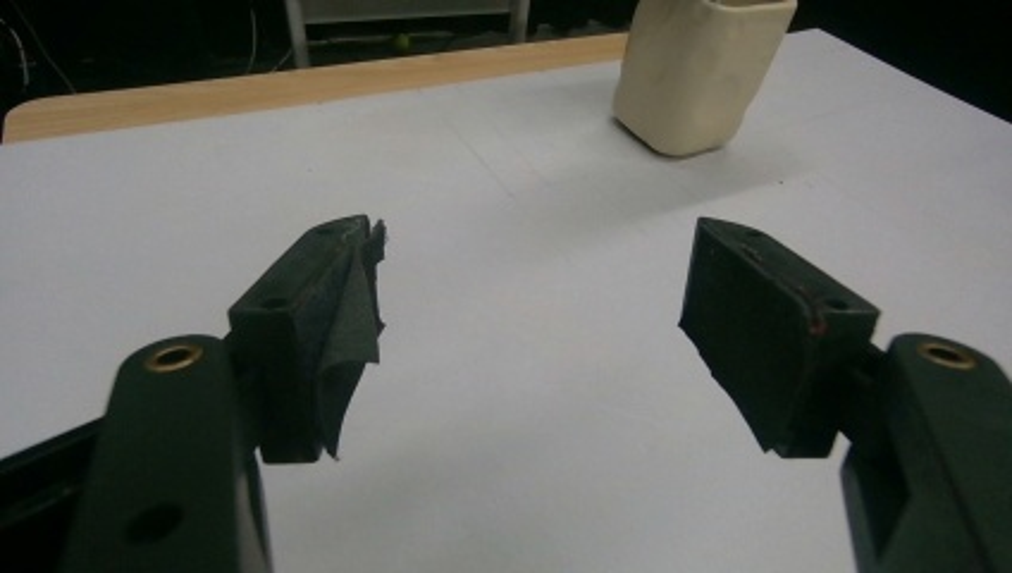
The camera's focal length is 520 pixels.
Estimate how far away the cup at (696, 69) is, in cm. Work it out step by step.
Actual size ≈ 9.7 cm
Edge pixels: (626, 52), (761, 86)
Size in pixels = √((761 - 626)² + (86 - 52)²) = 139 px
Distance = focal length × actual size / size in pixels = 520 × 9.7 / 139 = 36.3 cm
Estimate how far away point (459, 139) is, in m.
0.376
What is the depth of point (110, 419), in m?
0.060
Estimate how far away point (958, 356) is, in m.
0.071
